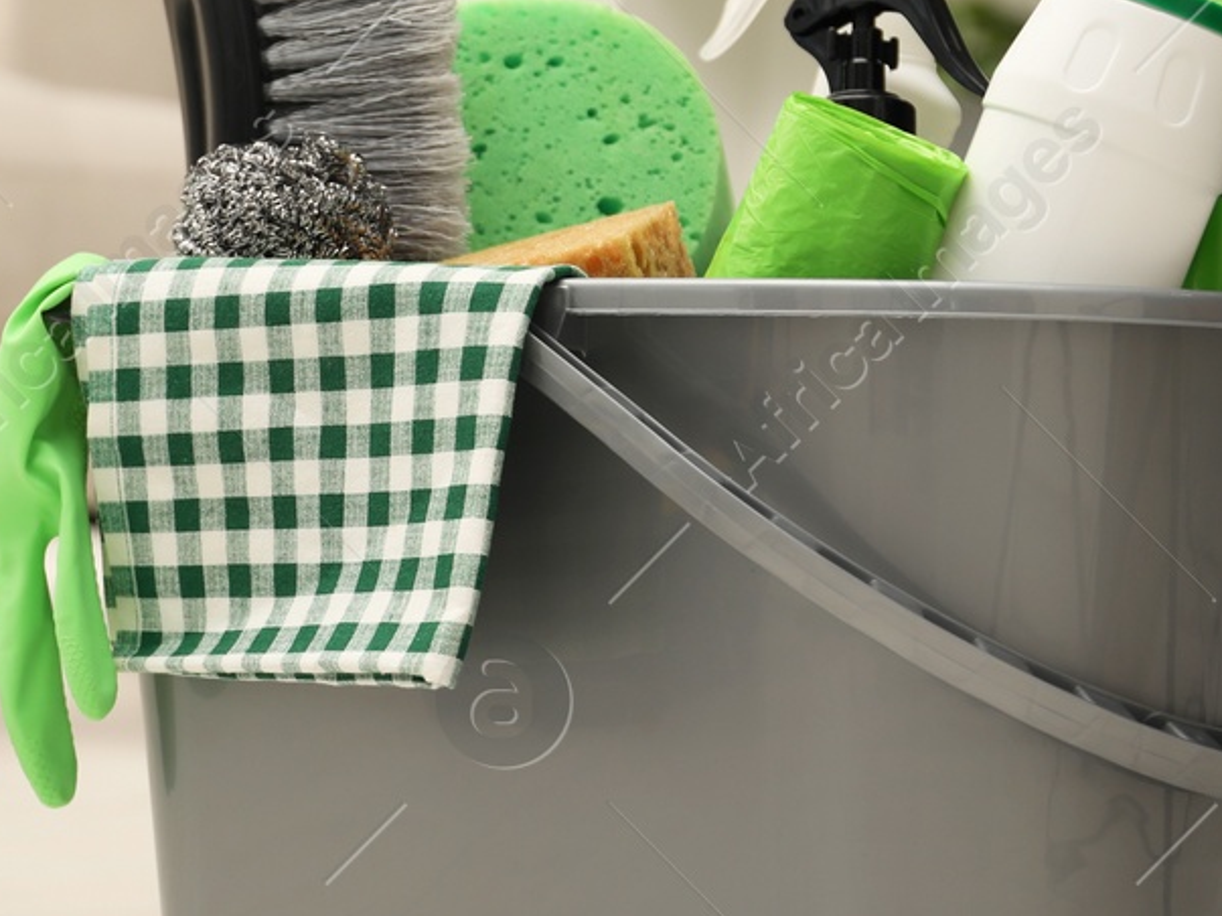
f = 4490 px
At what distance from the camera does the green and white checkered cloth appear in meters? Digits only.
1.37
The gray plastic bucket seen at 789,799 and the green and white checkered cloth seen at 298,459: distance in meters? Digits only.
0.18
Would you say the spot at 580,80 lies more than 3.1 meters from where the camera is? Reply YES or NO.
NO.
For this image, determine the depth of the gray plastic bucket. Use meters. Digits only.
1.32
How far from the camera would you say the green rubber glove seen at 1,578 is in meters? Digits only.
1.38
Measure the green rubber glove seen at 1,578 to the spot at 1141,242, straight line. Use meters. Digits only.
0.36
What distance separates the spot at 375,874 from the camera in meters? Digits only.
1.38
